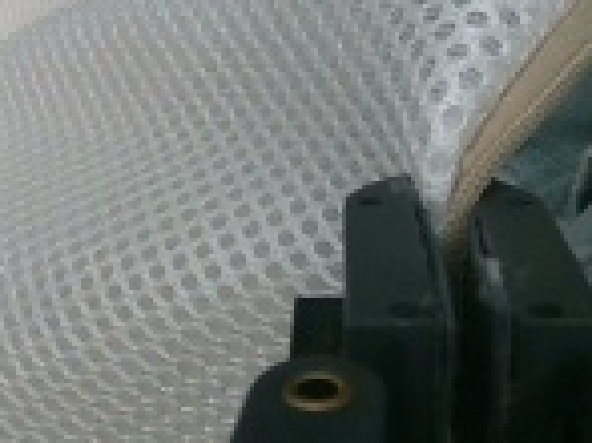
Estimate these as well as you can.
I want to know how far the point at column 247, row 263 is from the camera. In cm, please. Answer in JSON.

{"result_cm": 14.5}

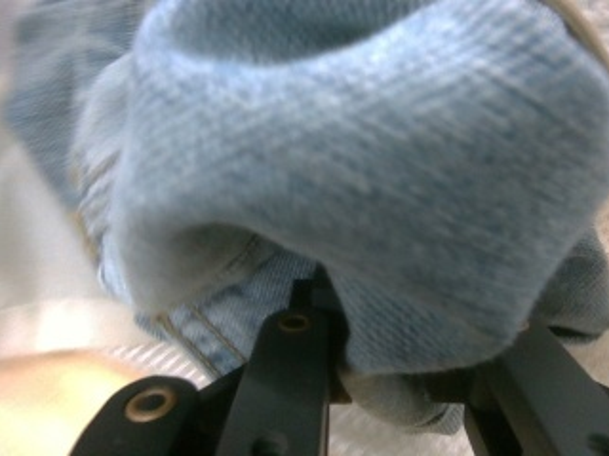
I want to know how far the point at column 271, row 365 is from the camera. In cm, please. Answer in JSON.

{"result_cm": 6.4}

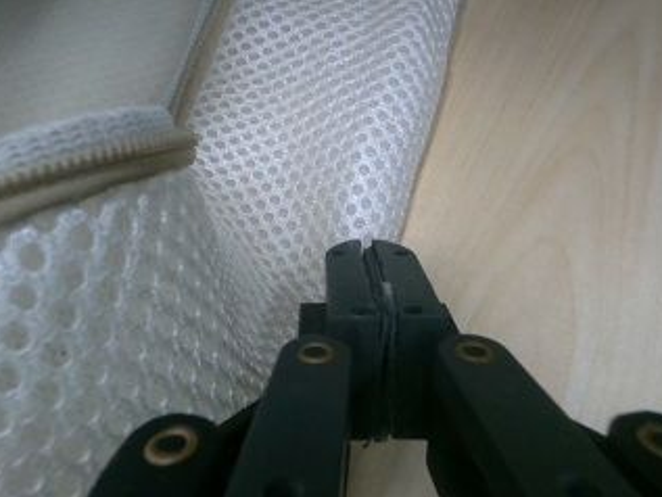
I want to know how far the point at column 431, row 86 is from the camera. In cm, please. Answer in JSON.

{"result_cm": 13.2}

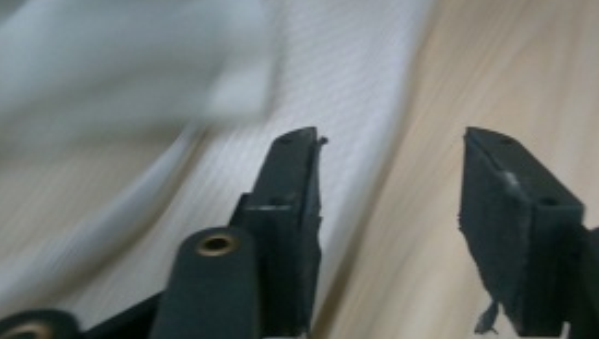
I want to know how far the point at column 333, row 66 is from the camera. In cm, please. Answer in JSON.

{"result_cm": 17.0}

